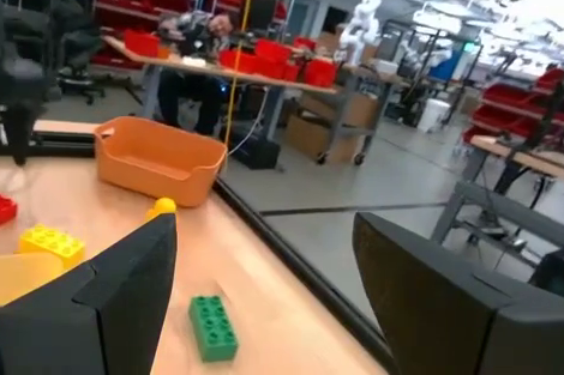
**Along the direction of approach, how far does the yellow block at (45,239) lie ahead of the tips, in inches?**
approximately 10.2in

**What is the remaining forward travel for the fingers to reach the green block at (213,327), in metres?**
approximately 0.187m

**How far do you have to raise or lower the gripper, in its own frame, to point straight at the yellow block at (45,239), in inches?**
down by 6.5in

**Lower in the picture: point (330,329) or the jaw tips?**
point (330,329)

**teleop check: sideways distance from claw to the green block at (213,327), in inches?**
left by 0.9in

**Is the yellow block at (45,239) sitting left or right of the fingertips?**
left

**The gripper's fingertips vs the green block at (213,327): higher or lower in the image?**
higher

